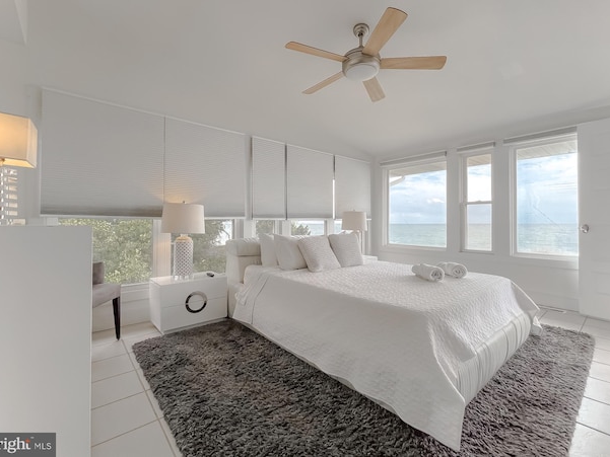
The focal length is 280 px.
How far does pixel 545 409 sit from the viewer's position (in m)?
1.62

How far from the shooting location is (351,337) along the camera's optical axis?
5.75 feet

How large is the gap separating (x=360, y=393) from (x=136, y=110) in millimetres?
3286

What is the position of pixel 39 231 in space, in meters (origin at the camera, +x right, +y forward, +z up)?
(-0.96, 1.02, -0.01)

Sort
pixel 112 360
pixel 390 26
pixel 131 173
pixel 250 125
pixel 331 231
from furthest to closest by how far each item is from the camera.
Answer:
pixel 331 231 > pixel 250 125 > pixel 131 173 > pixel 112 360 > pixel 390 26

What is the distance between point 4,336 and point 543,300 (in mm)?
4884

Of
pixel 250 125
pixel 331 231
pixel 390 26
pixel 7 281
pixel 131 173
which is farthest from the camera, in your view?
pixel 331 231

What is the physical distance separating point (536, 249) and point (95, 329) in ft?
17.3

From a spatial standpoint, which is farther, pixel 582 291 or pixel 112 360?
pixel 582 291

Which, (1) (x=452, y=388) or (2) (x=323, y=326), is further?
(2) (x=323, y=326)

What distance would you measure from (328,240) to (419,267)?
109 centimetres

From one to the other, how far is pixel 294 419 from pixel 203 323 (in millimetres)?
1736

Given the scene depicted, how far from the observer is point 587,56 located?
102 inches

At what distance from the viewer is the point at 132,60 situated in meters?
2.77

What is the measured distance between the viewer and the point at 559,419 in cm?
155

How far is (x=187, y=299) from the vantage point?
9.28 feet

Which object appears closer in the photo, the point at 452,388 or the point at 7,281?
the point at 7,281

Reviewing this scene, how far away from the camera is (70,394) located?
107 cm

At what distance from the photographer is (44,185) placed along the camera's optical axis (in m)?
2.50

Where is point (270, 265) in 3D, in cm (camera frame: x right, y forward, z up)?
(-37, 303, -40)

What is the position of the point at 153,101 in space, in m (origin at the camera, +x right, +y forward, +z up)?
(-1.63, 3.05, 1.37)

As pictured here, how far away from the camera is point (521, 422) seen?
1.52 m

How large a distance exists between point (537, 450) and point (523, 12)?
9.67 feet
